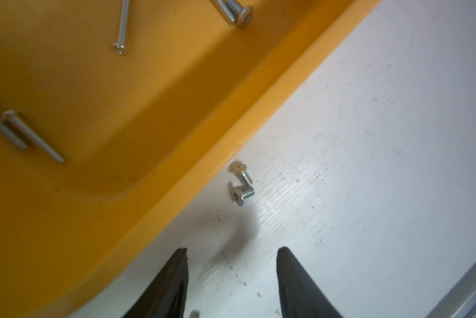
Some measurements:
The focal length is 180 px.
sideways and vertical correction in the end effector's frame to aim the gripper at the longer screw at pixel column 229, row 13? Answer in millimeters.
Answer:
Left: 3 millimeters, up: 108 millimeters
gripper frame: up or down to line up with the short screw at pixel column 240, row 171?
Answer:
Up
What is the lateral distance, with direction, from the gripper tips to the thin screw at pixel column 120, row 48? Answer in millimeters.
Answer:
Left: 62 millimeters
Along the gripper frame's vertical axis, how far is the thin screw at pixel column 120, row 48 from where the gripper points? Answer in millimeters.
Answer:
Up: 91 millimeters
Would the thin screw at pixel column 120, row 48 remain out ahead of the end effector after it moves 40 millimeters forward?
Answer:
Yes
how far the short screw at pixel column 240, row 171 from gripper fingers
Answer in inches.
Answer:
1.7 inches
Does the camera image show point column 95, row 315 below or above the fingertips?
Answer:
Below
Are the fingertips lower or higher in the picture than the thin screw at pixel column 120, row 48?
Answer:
Lower
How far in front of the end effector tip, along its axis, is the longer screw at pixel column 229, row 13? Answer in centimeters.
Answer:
6.8 centimeters
